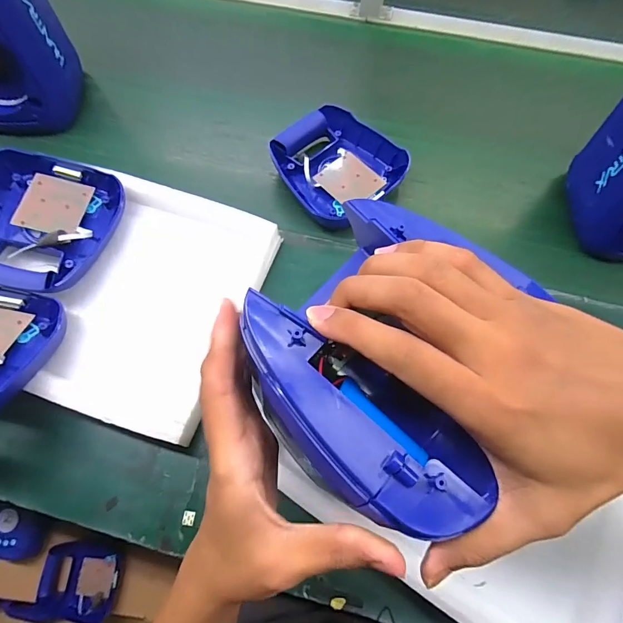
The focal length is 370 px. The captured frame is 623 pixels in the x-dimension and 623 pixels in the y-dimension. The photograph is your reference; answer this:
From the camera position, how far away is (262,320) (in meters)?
0.21

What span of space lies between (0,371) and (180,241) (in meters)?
0.25

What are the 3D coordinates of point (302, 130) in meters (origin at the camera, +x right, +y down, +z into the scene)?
(-0.014, -0.274, 0.568)

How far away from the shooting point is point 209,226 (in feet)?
1.65

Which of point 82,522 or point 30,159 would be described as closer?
point 82,522

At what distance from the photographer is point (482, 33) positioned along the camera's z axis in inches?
27.71

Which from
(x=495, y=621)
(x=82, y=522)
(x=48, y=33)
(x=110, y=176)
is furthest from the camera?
(x=48, y=33)

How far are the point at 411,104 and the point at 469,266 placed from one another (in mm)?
952

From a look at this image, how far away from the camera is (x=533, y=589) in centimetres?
36.0

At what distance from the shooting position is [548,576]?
0.36m

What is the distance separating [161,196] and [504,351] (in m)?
0.47

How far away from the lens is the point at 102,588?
0.88 metres

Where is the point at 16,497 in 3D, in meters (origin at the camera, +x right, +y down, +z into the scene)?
(-0.311, 0.196, 0.395)

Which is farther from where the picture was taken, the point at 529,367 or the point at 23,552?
the point at 23,552

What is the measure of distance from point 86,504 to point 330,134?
1.893 feet

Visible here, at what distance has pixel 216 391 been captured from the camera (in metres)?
0.21

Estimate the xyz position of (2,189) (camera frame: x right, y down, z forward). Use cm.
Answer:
(-40.1, -15.9, 48.7)

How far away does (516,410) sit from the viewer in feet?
0.54

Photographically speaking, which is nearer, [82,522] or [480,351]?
[480,351]

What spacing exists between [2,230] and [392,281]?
0.53 meters

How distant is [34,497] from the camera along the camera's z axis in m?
0.40

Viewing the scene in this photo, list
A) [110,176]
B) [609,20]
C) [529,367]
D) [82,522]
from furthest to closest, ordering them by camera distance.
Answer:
1. [609,20]
2. [110,176]
3. [82,522]
4. [529,367]

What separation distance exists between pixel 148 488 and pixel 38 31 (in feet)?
2.09
